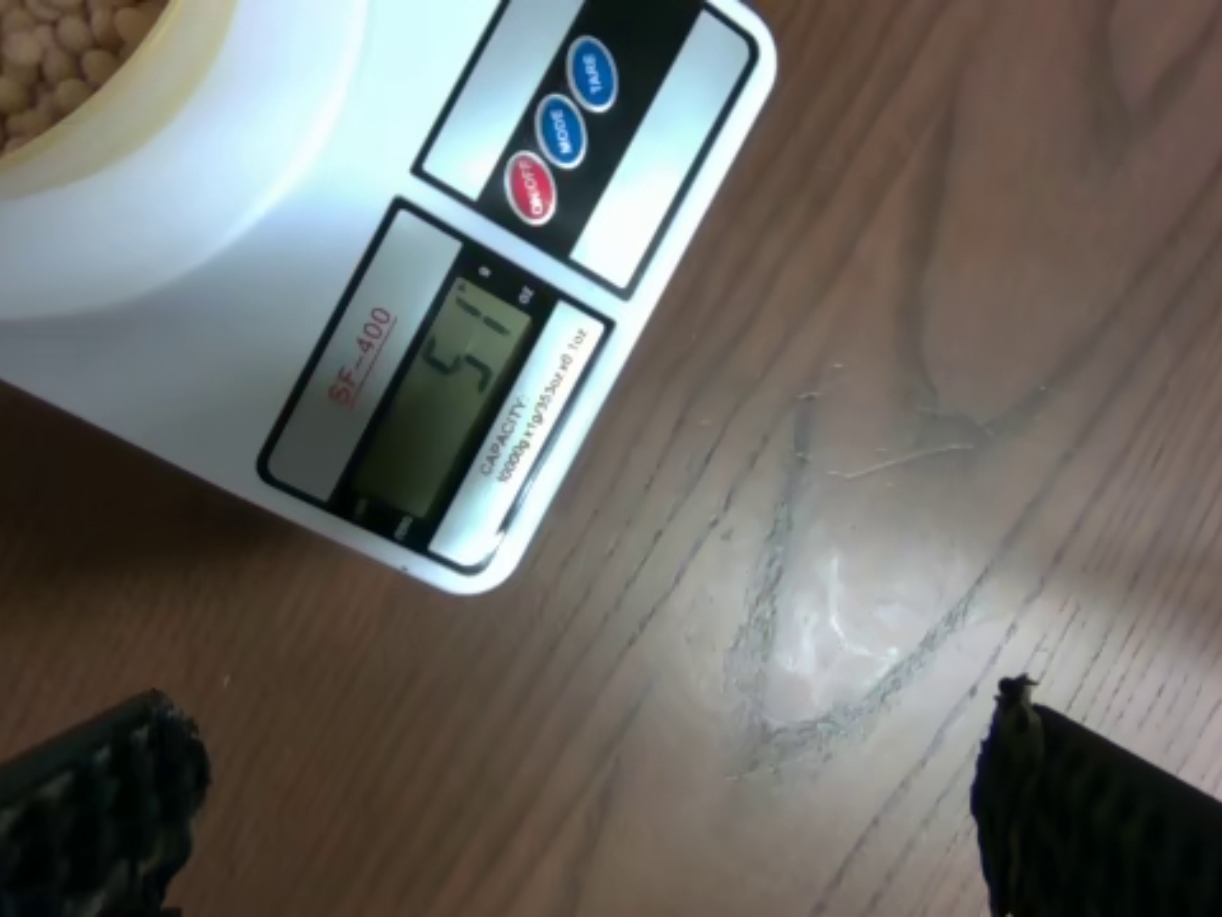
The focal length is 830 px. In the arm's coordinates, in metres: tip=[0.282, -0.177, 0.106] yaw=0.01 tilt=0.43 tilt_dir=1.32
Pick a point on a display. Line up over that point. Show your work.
Display: at (474, 342)
Where the gripper would land: (539, 573)
Offset right in the image ≈ -0.015 m
Offset up in the image ≈ 0.056 m
Image right, in the arm's axes = (cos(yaw), sin(yaw)) = (cos(0.01), sin(0.01)) = (1.000, 0.010)
Image up, in the arm's axes = (-sin(yaw), cos(yaw)) = (-0.010, 1.000)
Move = offset right × image right + offset up × image up = -0.015 × (1.000, 0.010) + 0.056 × (-0.010, 1.000) = (-0.016, 0.056) m
New position = tip + move = (0.282, -0.177) + (-0.016, 0.056) = (0.266, -0.121) m
Length of the move = √((-0.016)² + 0.056²) = 0.058 m
Lined up before the move (within 0.02 m)? 0.058 ≥ 0.02, so no
